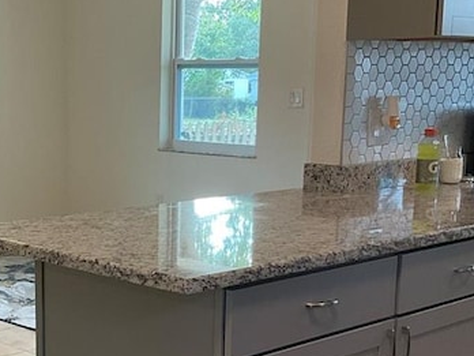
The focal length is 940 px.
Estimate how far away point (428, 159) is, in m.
3.45
